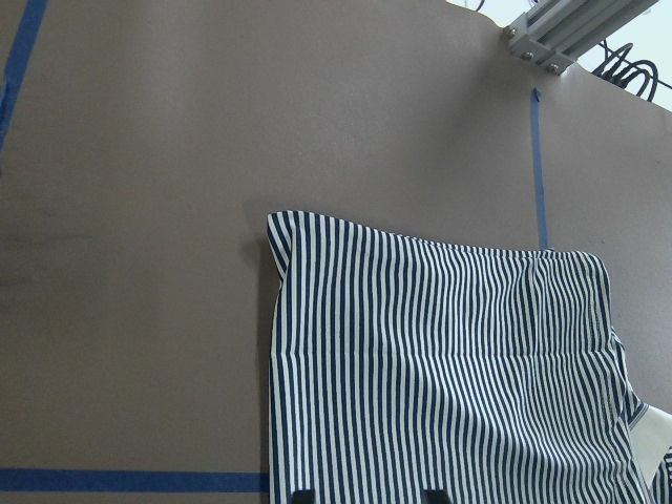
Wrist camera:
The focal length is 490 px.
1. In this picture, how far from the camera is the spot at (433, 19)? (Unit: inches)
17.1 in
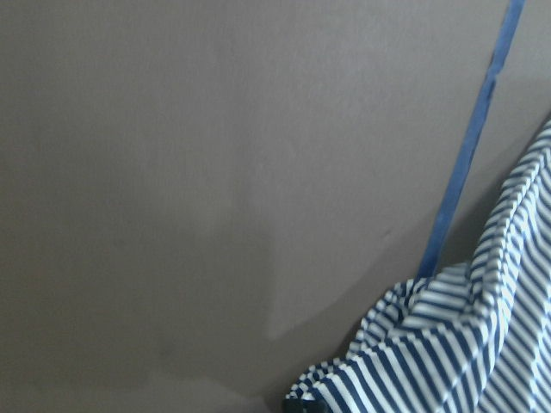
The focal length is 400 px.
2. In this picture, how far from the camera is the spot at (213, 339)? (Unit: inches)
6.6 in
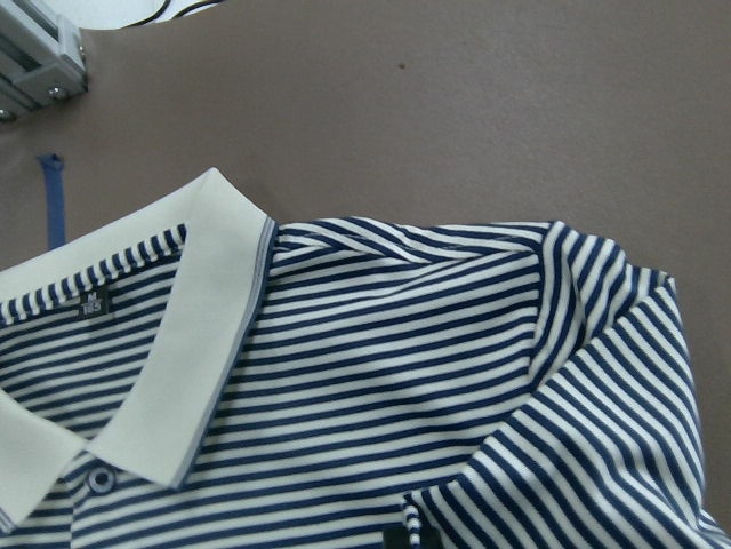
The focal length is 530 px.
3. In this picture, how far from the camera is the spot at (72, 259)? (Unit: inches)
9.7 in
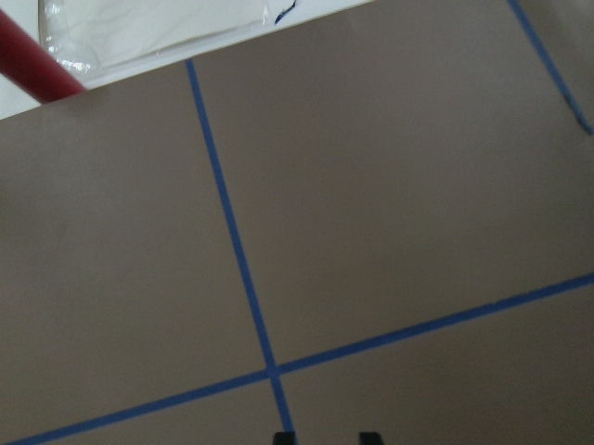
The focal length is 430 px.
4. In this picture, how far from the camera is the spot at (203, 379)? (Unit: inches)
17.4 in
